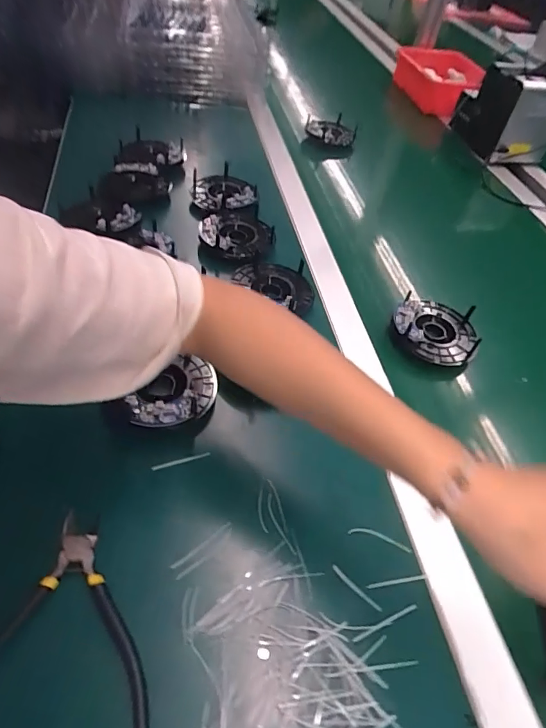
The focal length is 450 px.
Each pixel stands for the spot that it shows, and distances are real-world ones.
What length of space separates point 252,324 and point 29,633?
0.258 metres

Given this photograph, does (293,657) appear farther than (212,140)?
No

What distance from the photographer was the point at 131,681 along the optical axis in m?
0.290

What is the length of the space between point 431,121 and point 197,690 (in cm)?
122.7

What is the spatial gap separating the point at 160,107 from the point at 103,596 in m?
0.927

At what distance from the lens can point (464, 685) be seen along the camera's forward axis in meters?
0.317

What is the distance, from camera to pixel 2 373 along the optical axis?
0.253 metres

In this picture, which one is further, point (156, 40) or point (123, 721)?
point (156, 40)

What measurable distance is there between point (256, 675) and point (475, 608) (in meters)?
0.180

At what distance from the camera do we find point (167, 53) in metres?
0.846

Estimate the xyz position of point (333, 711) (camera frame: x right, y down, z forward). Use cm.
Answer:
(3.9, 22.5, 29.6)

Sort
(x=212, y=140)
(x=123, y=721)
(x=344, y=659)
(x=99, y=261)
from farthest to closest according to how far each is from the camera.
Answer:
(x=212, y=140) > (x=344, y=659) > (x=123, y=721) > (x=99, y=261)

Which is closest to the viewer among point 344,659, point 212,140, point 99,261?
point 99,261

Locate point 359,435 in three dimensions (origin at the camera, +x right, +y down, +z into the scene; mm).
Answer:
(49, 40, 255)

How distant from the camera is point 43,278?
0.227 meters

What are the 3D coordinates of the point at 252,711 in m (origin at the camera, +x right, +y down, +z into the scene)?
(-0.013, 0.222, 0.292)

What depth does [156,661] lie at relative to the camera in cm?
30.7

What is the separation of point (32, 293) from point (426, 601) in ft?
1.127

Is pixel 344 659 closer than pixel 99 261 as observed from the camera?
No

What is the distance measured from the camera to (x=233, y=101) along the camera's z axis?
2.906 ft

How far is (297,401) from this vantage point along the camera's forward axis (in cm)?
28.4

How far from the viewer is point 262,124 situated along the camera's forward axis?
868 millimetres

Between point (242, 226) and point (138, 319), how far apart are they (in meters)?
0.387
